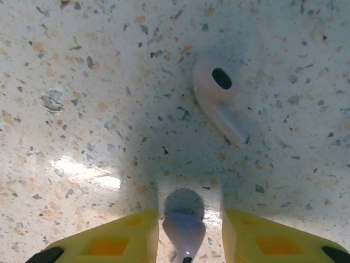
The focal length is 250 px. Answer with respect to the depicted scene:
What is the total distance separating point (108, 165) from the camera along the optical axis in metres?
0.094

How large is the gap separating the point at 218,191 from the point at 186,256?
0.085 feet

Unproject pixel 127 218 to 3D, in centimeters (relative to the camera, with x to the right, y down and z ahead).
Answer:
(-1.6, 2.9, 8.3)

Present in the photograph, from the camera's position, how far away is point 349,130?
83 millimetres

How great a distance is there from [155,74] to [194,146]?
28 mm

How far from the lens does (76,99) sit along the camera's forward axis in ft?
0.285

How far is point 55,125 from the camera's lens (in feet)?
0.297

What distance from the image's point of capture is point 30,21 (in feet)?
0.262

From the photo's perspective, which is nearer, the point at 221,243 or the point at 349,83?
the point at 349,83

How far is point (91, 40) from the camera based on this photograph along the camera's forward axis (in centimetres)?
8.0

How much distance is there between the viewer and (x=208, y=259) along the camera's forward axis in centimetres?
10.5

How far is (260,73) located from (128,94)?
44 mm

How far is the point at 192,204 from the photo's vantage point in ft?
0.317

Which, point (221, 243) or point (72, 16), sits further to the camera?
point (221, 243)

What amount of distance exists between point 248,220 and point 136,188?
0.141ft

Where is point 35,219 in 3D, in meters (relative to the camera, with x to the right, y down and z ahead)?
(-0.058, 0.036, 0.104)

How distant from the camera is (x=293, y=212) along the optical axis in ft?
0.310

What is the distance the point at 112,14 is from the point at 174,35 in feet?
0.067

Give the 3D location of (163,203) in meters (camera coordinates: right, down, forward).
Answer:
(-0.004, 0.028, 0.097)

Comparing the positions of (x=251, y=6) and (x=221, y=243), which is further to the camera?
(x=221, y=243)

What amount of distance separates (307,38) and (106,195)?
9.0 cm
